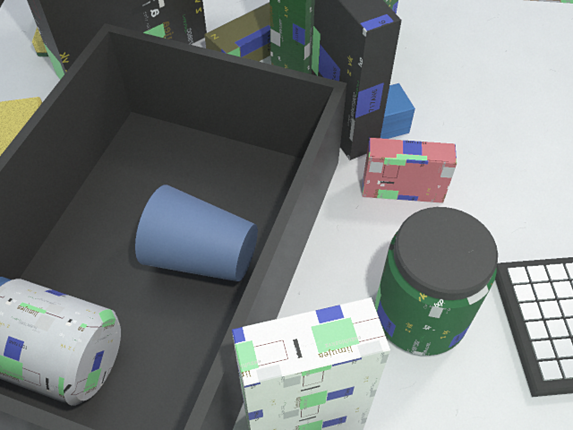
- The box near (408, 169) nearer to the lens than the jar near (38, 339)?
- No.
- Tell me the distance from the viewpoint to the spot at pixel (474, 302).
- Depth: 50.3 centimetres.
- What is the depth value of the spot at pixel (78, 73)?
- Close to 62.4 centimetres.
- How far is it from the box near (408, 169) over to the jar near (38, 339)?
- Looks like 37.3 centimetres.
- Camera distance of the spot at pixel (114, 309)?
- I'd say 60.7 centimetres.
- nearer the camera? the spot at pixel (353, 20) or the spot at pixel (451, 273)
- The spot at pixel (451, 273) is the nearer one.
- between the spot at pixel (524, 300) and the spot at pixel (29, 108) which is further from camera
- The spot at pixel (29, 108) is further away.
